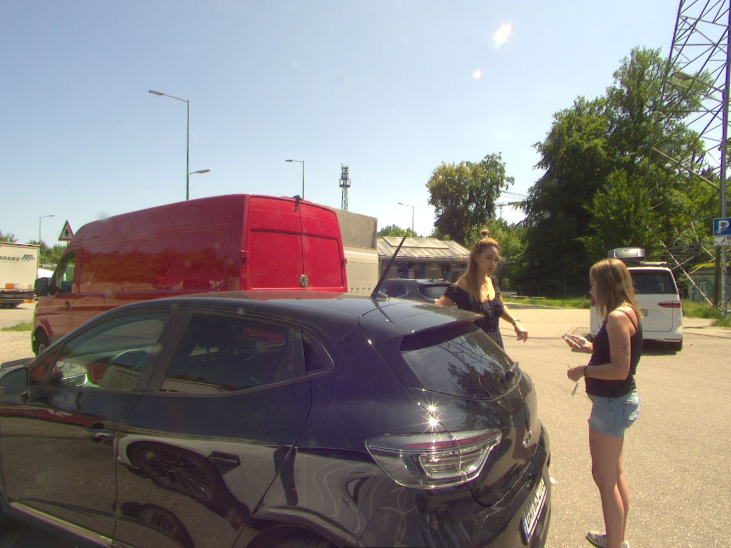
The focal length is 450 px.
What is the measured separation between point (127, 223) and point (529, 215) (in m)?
53.6

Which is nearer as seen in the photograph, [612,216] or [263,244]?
[263,244]

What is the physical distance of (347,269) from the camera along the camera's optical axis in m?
6.29

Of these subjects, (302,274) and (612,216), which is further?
(612,216)

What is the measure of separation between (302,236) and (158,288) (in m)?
2.00

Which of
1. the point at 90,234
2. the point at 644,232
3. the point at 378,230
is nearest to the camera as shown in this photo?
the point at 90,234

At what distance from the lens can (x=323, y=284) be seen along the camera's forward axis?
5.81 meters

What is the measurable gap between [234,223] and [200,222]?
0.65 metres

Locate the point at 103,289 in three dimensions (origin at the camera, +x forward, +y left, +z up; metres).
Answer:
(6.82, 3.91, -0.23)

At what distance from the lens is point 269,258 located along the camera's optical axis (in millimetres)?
5183

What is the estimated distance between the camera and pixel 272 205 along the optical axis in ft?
17.3

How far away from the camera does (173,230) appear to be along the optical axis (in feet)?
19.0

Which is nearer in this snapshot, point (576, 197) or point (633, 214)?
point (633, 214)

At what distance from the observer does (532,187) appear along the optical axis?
183 ft

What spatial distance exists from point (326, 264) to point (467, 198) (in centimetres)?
6670

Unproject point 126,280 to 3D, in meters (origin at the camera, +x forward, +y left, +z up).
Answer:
(6.38, 3.35, -0.08)

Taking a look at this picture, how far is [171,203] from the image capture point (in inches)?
234

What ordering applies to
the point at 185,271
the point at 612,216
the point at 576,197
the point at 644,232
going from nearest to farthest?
the point at 185,271 → the point at 644,232 → the point at 612,216 → the point at 576,197

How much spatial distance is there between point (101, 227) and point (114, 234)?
634 millimetres

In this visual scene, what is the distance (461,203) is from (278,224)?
61506 millimetres

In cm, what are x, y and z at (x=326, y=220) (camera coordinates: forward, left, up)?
(600, 52, 68)

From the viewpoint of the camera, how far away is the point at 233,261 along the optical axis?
5.01 metres

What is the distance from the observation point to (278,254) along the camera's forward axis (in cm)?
528
